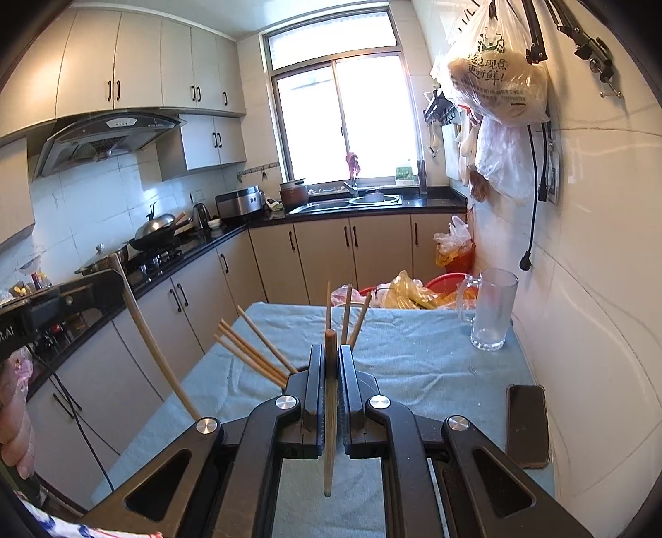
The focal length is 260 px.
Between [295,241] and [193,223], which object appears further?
[193,223]

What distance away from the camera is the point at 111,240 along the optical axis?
112.1 cm

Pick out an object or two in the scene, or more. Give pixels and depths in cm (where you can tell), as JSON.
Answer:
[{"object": "glass mug", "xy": [492, 308]}, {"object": "dark phone", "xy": [527, 424]}, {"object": "blue-clothed table", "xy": [413, 356], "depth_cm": 46.7}]

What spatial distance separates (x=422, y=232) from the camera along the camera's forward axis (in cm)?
138.0

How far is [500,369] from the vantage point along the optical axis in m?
0.380

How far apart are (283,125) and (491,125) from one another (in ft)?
6.237

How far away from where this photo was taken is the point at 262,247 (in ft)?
5.696

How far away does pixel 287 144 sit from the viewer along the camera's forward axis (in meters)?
1.955

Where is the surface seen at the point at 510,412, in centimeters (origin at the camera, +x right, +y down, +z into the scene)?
(29.3, 20.1, 28.8)

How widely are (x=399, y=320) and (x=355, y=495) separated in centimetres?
40.6

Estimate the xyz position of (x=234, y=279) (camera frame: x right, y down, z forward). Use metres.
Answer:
(-0.595, -0.042, 1.570)

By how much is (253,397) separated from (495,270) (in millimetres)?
527

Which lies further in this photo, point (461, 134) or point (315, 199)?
point (315, 199)

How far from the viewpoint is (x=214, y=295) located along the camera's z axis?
1.395m

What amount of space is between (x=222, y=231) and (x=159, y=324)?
2.681 ft

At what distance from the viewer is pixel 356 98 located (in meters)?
1.618

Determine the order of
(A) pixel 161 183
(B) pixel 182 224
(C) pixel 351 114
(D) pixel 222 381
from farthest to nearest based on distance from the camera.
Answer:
(C) pixel 351 114 → (A) pixel 161 183 → (B) pixel 182 224 → (D) pixel 222 381

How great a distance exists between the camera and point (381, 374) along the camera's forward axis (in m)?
0.441
